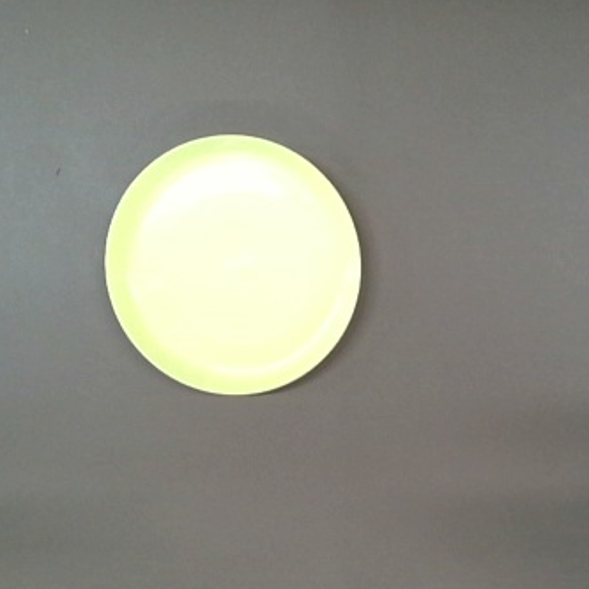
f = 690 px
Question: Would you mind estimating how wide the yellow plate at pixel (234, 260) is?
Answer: My estimate is 18.5 centimetres.

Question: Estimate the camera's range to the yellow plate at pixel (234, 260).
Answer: Its depth is about 50.2 centimetres.

